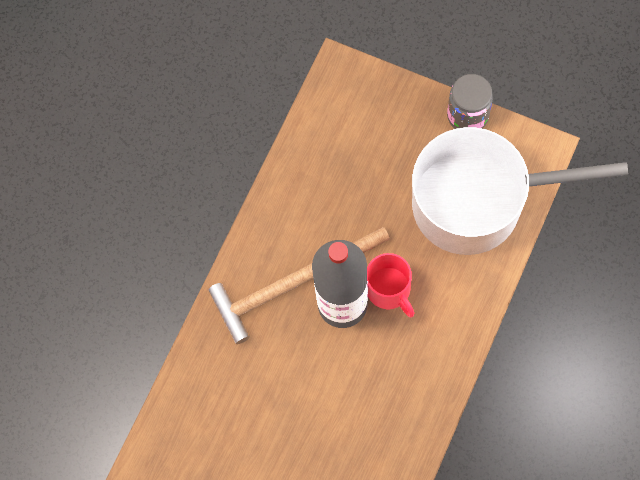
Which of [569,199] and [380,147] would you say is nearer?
[380,147]

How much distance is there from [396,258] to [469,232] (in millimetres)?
162

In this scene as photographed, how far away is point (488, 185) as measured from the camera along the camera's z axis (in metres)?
2.389

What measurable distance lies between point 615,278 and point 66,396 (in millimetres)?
1280

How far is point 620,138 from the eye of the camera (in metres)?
3.142

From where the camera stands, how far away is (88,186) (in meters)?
3.156

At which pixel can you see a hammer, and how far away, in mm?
(273,290), 2322 mm

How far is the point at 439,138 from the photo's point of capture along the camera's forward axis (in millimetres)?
2308

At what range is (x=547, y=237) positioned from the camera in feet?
10.085

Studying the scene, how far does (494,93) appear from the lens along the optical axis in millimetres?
3190

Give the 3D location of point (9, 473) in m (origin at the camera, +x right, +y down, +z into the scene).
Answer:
(-0.692, 0.520, 2.953)

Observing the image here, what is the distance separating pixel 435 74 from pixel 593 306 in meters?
0.678

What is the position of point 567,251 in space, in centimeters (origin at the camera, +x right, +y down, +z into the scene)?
(57.2, 2.7, 306.2)

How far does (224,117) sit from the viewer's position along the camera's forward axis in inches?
125.89

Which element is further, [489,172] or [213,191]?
[213,191]

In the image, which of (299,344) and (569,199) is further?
(569,199)

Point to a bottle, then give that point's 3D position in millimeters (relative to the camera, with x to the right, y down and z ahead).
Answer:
[340, 283], at (32, 69, 2087)

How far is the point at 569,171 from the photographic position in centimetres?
226.1

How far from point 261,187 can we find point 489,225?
0.417m
